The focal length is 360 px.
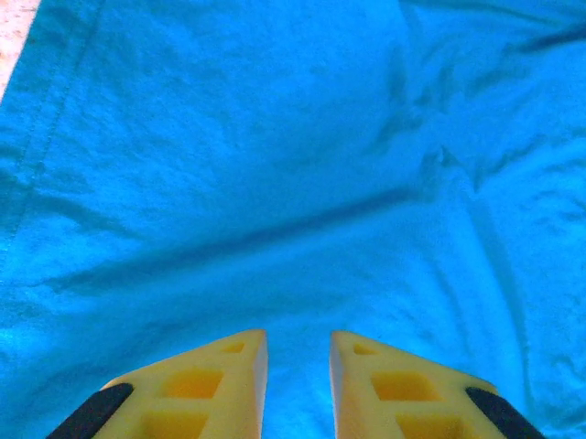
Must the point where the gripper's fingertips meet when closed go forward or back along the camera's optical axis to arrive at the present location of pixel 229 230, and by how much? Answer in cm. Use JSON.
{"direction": "forward", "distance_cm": 10.1}

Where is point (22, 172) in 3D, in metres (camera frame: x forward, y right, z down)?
(0.152, -0.117, -0.020)

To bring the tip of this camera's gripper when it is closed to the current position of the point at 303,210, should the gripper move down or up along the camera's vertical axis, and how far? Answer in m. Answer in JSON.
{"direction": "up", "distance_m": 0.039}

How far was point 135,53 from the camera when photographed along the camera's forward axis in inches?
6.48

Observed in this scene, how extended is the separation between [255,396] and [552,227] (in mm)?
352

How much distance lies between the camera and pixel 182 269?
186 mm

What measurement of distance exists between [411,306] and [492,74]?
0.603 ft

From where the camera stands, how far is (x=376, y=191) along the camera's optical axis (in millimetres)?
233

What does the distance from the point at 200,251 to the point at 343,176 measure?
0.318 feet

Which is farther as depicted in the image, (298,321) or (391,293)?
(391,293)

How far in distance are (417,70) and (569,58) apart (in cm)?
16.8

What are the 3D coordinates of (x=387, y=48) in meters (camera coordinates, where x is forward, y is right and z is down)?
(0.223, 0.060, -0.107)

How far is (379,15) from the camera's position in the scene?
0.713ft

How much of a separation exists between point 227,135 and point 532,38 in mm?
260

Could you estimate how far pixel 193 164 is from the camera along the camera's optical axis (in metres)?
0.182

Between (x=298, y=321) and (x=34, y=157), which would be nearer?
(x=34, y=157)

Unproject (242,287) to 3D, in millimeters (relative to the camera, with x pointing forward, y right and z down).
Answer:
(200, -28, 39)

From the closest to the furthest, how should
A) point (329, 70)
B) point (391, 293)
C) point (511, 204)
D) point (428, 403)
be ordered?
point (428, 403) < point (329, 70) < point (391, 293) < point (511, 204)

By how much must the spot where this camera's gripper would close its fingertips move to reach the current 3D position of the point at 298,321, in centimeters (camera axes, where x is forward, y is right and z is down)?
(12.3, 0.2, 2.8)

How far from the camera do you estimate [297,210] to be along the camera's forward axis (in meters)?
0.210

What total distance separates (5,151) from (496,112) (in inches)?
12.16

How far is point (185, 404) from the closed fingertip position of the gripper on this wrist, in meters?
0.040

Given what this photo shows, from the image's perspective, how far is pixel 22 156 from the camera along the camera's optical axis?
5.97 inches

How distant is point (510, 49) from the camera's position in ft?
0.884

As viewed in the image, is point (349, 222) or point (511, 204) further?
point (511, 204)

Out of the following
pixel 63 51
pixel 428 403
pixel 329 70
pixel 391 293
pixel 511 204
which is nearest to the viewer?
pixel 428 403

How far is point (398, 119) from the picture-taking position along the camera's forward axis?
23.3 centimetres
